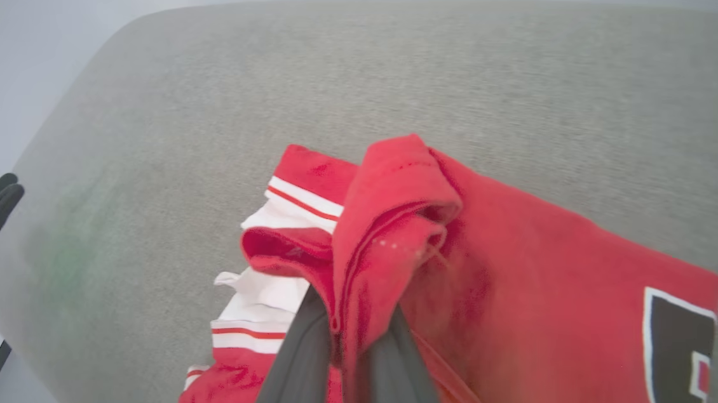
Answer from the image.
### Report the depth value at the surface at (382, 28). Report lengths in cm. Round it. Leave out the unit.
30

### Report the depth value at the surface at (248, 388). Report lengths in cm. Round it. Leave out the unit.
18

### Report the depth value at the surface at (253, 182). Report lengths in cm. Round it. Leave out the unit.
25

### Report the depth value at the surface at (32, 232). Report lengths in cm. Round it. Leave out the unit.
33

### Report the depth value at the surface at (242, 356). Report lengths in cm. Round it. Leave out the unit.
19

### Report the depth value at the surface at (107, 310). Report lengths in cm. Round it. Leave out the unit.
26

